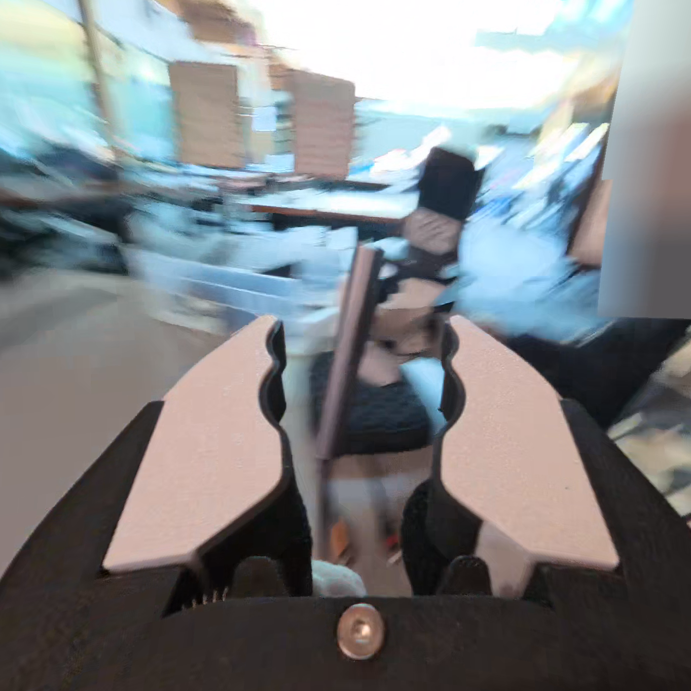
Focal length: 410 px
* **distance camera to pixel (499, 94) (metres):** 4.57
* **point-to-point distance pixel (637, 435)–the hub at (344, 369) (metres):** 0.23
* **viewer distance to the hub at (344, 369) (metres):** 0.21
